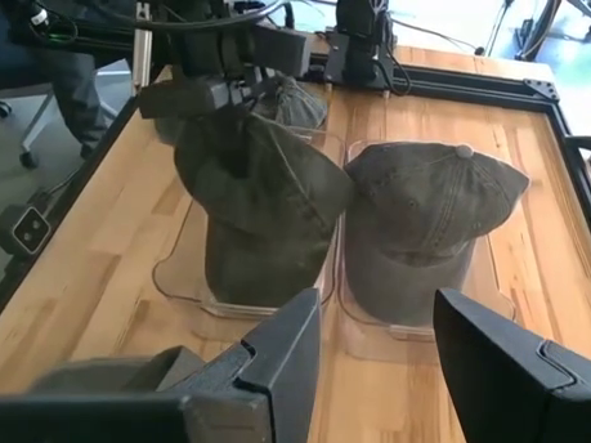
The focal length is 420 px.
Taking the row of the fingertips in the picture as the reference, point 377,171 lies above it.
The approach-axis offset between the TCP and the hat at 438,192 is 0.292 m.
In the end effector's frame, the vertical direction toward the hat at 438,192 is down.
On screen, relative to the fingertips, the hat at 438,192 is higher.
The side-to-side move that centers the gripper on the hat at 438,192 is 0.080 m to the right.
